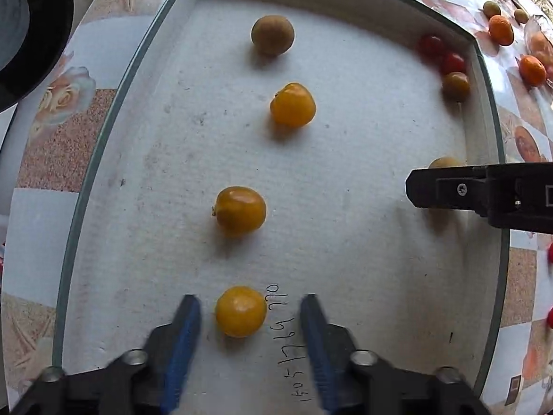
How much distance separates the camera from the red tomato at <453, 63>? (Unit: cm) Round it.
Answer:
It's roughly 15 centimetres from the lens.
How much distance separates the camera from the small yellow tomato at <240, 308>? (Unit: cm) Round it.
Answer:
It's roughly 11 centimetres from the lens.
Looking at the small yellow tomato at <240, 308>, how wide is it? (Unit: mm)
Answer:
The small yellow tomato at <240, 308>: about 21 millimetres.
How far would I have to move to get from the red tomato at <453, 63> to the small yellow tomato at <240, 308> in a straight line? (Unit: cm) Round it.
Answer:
I'd say 22 centimetres.
